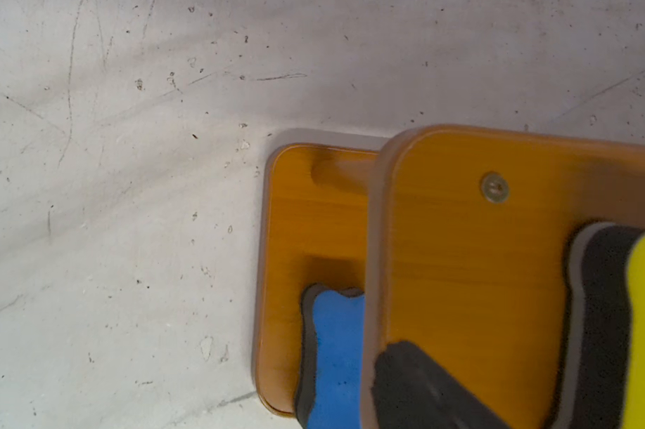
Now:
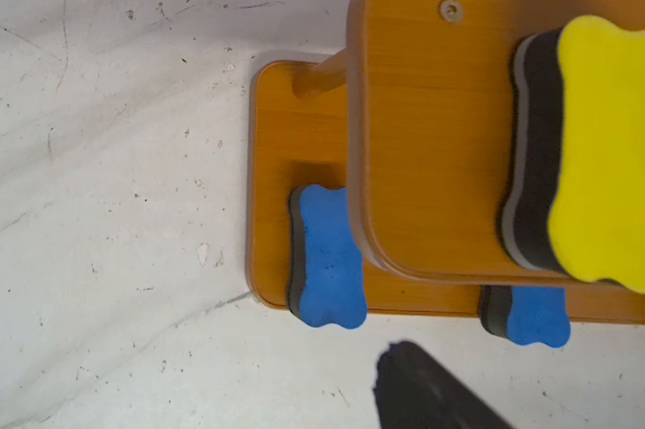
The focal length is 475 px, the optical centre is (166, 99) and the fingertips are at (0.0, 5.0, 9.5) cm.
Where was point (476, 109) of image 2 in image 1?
[519, 309]
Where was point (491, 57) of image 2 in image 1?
[541, 245]
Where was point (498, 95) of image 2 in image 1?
[547, 293]
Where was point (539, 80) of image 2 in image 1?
[600, 295]
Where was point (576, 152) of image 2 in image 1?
[642, 402]
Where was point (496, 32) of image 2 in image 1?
[549, 215]
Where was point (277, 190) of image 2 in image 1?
[289, 287]
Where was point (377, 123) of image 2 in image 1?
[398, 324]
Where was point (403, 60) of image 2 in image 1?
[434, 248]
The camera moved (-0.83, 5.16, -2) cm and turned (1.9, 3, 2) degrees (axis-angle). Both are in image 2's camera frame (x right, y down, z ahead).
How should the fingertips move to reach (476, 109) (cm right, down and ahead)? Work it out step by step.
Same point in image 1: (519, 309)
Lens distortion: small
Without the rotation = (519, 309) rotated by (-1.9, -3, -2) degrees = (494, 308)
Shift in y = 308 − 109 = 199 px
Pixels from centre = 308 − 99 = 209 px
Depth = (focal length × move down − pixels from centre × move ahead) ÷ shift = (475 × 5.16 − 209 × (-2)) ÷ 199 = (2451 − (-418)) ÷ 199 = 2869 ÷ 199 = 14.4 cm
Right of the camera = (x − centre x) × depth ÷ focal length = (476 − 166) × 14.4 ÷ 475 = 9.4 cm
Down from the camera = (y − centre y) × depth ÷ focal length = (109 − 99) × 14.4 ÷ 475 = 0.3 cm
From the fingertips = (right, down, depth) − fingertips = (9.4, 0.3, 14.4) − (0.0, 5.0, 9.5) = (9.4, -4.7, 4.9) cm
Would the fingertips close on that exact spot? no
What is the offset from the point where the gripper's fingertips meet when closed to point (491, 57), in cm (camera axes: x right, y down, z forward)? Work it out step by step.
Same point in image 1: (541, 245)
Lens distortion: small
Without the rotation = (541, 245) rotated by (-1.9, -3, -2) degrees = (511, 244)
Shift in y = 244 − 57 = 187 px
Pixels from centre = 244 − 99 = 145 px
Depth = (focal length × move down − pixels from centre × move ahead) ÷ shift = (475 × 5.16 − 145 × (-2)) ÷ 187 = (2451 − (-290)) ÷ 187 = 2741 ÷ 187 = 14.7 cm
Right of the camera = (x − centre x) × depth ÷ focal length = (491 − 166) × 14.7 ÷ 475 = 10.1 cm
Down from the camera = (y − centre y) × depth ÷ focal length = (57 − 99) × 14.7 ÷ 475 = -1.3 cm
From the fingertips = (right, down, depth) − fingertips = (10.1, -1.3, 14.7) − (0.0, 5.0, 9.5) = (10.1, -6.3, 5.2) cm
Would the fingertips close on that exact spot? no
